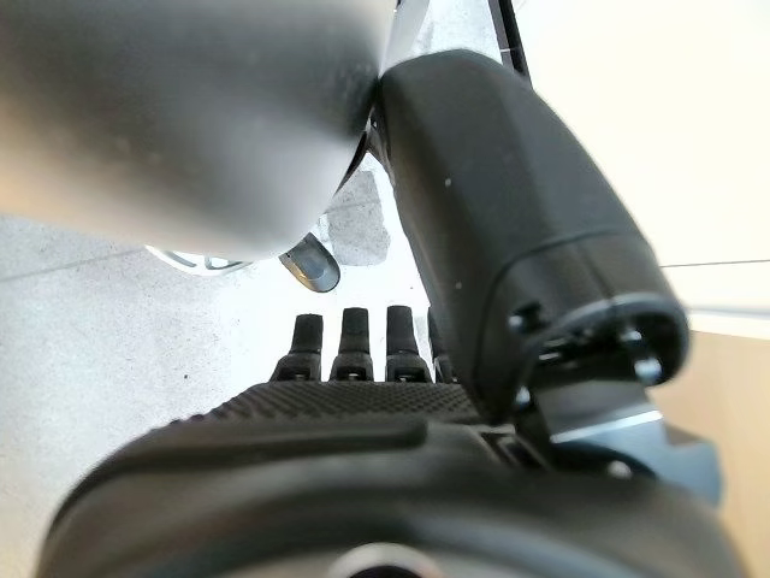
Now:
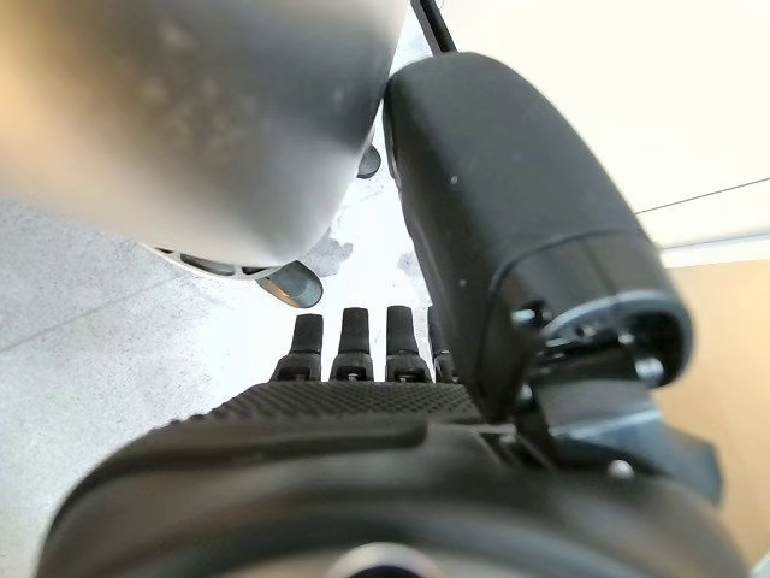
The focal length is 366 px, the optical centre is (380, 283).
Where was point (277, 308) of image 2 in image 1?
[294, 287]
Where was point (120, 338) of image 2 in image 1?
[145, 284]
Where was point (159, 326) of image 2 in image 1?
[181, 280]
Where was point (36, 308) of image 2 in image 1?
[78, 240]
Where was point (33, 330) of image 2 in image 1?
[71, 259]
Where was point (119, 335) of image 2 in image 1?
[145, 280]
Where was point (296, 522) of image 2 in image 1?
on the gripper
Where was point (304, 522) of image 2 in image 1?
on the gripper
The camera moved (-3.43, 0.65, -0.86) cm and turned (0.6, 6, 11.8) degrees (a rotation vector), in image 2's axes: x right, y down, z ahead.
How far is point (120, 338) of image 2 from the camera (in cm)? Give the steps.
Match in image 1: (145, 284)
Lens distortion: small
Corrected for the turn = (145, 284) rotated by (-0.6, -6, -11.8) degrees = (93, 344)
Parallax in x = 93 - 120 = -27 px
Pixels from centre = 93 - 380 = -287 px
Depth = (focal length · move right - pixels from centre · move ahead) / parallax = (366 · (-3.43) - (-287) · (-0.86)) / (-27) = (-1255.38 - 246.82) / (-27) = -1502.2 / (-27) = 55.6 cm
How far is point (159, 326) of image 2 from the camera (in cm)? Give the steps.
Match in image 1: (181, 280)
Lens distortion: small
Corrected for the turn = (181, 280) rotated by (-0.6, -6, -11.8) degrees = (133, 331)
Parallax in x = 133 - 159 = -26 px
Pixels from centre = 133 - 380 = -247 px
Depth = (focal length · move right - pixels from centre · move ahead) / parallax = (366 · (-3.43) - (-247) · (-0.86)) / (-26) = (-1255.38 - 212.42) / (-26) = -1467.8 / (-26) = 56.5 cm
